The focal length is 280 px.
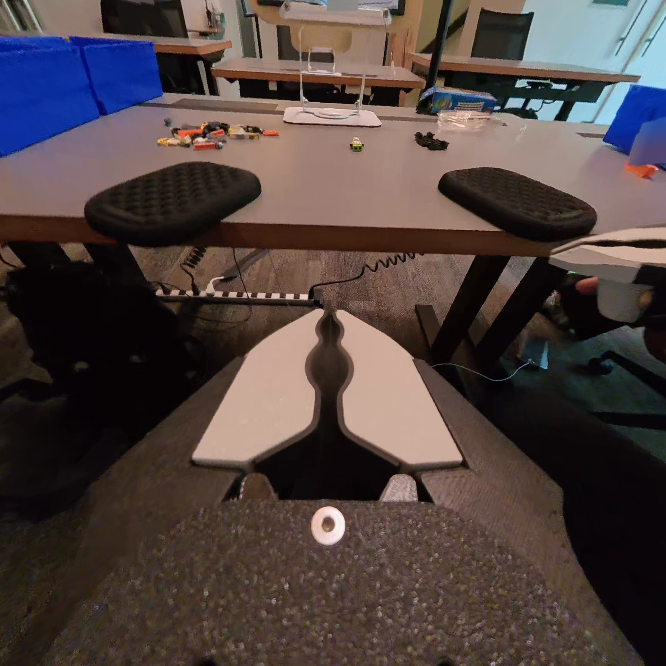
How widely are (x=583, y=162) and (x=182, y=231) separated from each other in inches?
28.56

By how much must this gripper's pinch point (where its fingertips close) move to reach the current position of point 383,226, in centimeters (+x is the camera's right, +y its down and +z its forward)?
(5.8, -11.0, 16.9)

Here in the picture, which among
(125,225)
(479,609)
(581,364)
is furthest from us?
(581,364)

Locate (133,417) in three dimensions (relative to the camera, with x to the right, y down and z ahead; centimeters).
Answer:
(-63.0, 26.5, 88.0)

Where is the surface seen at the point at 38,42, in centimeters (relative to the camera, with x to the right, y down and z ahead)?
(-66.0, -65.2, 62.7)

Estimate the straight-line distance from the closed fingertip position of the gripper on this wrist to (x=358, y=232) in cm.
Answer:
20.2

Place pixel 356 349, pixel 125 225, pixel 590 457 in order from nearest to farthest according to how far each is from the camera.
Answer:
pixel 356 349, pixel 125 225, pixel 590 457

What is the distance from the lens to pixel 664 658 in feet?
0.72

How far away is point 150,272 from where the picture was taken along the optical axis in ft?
4.53

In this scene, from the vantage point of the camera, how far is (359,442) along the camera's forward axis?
2.68 inches

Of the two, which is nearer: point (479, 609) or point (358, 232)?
point (479, 609)

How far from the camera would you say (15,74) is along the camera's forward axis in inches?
15.84

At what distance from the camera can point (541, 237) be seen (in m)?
0.30

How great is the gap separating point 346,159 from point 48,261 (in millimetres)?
774

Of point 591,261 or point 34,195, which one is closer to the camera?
point 591,261

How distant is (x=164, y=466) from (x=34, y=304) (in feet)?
3.08

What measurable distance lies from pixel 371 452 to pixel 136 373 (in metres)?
0.94

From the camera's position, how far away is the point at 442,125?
65.2 cm

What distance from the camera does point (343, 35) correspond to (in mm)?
1552

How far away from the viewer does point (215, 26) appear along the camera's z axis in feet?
11.11

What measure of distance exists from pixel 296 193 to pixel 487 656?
1.322 ft

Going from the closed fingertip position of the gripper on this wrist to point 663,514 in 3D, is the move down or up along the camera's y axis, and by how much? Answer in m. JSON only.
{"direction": "down", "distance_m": 0.189}

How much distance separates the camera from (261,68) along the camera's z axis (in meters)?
1.66

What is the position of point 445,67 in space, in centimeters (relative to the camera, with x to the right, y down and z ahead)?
(62.3, -147.3, 155.2)

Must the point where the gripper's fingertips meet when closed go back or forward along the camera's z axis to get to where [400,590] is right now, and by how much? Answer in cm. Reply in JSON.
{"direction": "back", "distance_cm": 10.2}

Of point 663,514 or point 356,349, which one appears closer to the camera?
point 356,349

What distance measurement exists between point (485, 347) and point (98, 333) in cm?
123.6
